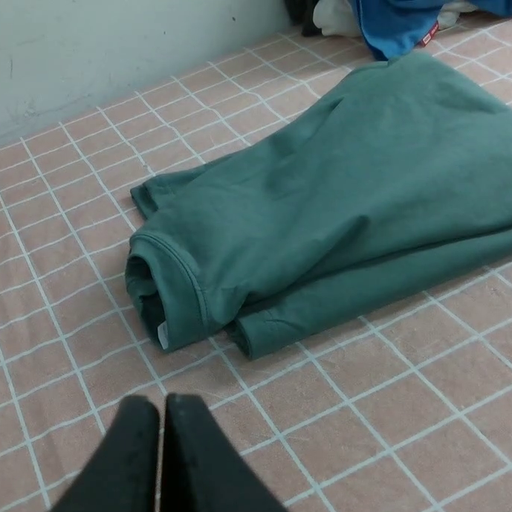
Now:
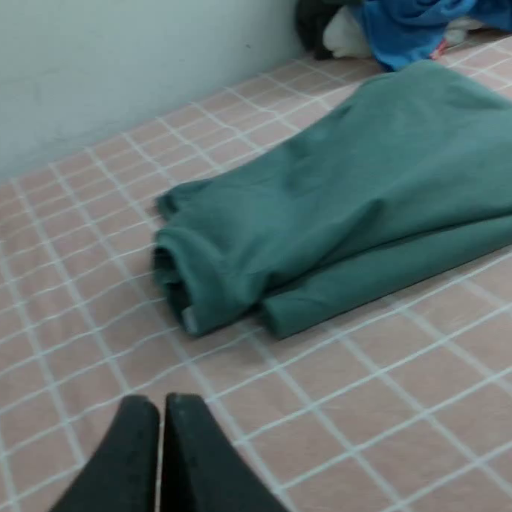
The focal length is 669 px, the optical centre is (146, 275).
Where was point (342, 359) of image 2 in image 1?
[313, 385]
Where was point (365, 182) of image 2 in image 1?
[346, 190]
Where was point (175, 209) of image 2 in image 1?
[152, 205]
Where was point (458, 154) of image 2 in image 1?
[443, 167]
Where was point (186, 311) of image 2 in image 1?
[160, 327]
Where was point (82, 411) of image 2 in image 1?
[46, 429]
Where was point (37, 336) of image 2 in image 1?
[2, 340]
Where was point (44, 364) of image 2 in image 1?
[8, 373]
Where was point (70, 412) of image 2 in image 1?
[33, 430]
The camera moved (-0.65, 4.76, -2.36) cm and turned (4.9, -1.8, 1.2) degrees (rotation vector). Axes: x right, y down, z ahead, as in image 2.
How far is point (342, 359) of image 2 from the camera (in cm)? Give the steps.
In image 1: (313, 385)
Lens distortion: small
Without the rotation = (313, 385) rotated by (-4.9, 1.8, -1.2) degrees = (342, 442)
Disparity in y = 442 - 359 = 83 px
Pixels from centre = 442 - 275 = 167 px
Depth = (focal length · move down - pixels from centre · move ahead) / disparity = (669 · 4.76 - 167 · (-2.36)) / 83 = (3184.44 - (-394.12)) / 83 = 3578.56 / 83 = 43.1 cm
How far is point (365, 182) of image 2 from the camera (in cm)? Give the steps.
In image 1: (346, 190)
Lens distortion: small
Without the rotation = (346, 190) rotated by (-4.9, 1.8, -1.2) degrees = (366, 243)
Disparity in y = 243 - 182 = 61 px
Pixels from centre = 243 - 275 = -32 px
Depth = (focal length · move down - pixels from centre · move ahead) / disparity = (669 · 4.76 - (-32) · (-2.36)) / 61 = (3184.44 - 75.52) / 61 = 3108.92 / 61 = 51.0 cm
